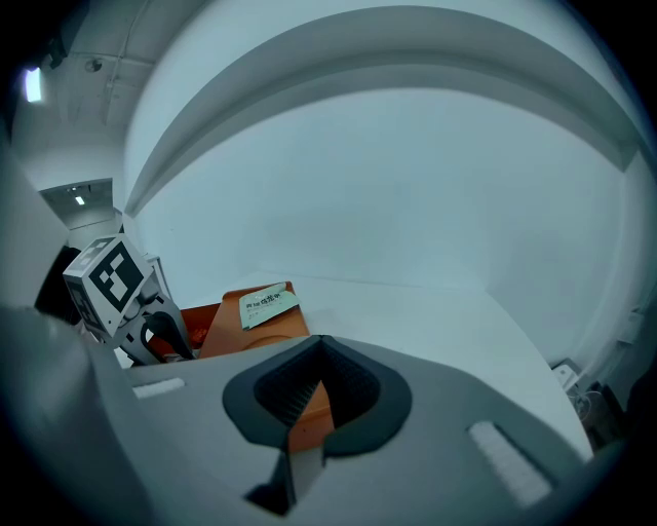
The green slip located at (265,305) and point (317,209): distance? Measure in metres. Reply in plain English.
Measured point to point, the green slip located at (265,305) and point (317,209) are 0.326 m apart.
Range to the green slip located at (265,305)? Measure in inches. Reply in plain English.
In camera coordinates, the green slip located at (265,305) has a depth of 8.7 in.
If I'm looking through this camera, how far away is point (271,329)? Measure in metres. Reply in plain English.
Looking through the camera, point (271,329) is about 0.184 m away.
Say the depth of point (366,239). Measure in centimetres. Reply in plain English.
Point (366,239) appears at a camera distance of 42.4 cm.
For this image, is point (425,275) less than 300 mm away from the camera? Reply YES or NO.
NO
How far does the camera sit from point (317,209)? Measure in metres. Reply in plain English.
The camera is separated from point (317,209) by 0.450 m.
